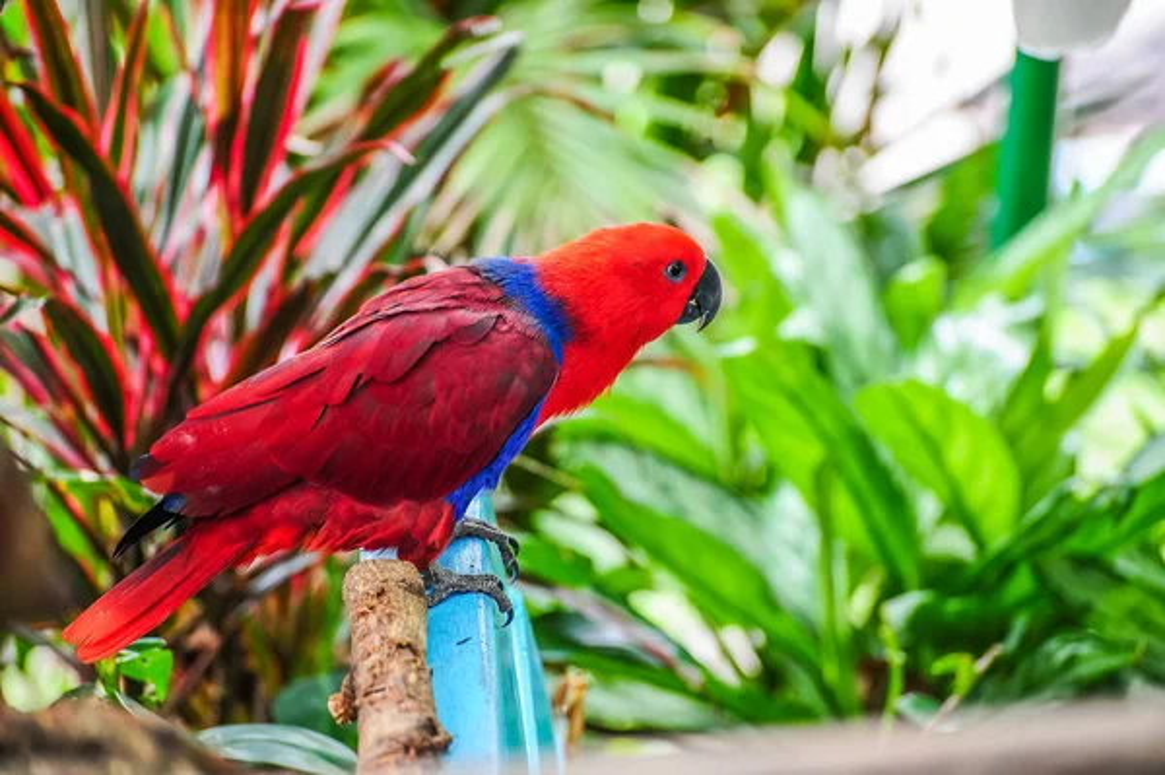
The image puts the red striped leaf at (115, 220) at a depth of 118.1 centimeters.
